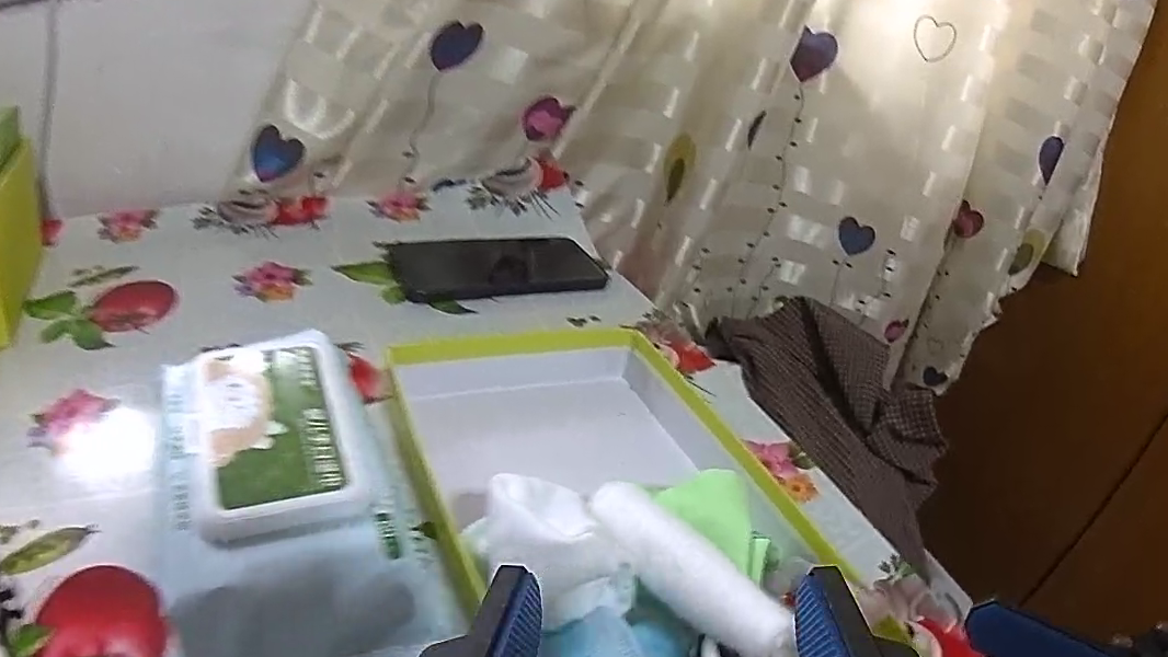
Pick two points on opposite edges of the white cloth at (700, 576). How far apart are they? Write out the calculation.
Physical size ≈ 2.6 cm
Edges: (673, 610), (720, 553)
Size in the image = √((720 - 673)² + (610 - 553)²) = 74 px
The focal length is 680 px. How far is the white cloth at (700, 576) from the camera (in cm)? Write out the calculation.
Distance = focal length × physical size / size in the image = 680 × 2.6 / 74 = 23.9 cm
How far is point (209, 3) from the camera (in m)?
0.358
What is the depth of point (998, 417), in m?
0.923
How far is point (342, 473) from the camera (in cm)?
20.9
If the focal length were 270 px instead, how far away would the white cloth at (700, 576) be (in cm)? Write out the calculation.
Distance = focal length × physical size / size in the image = 270 × 2.6 / 74 = 9.5 cm
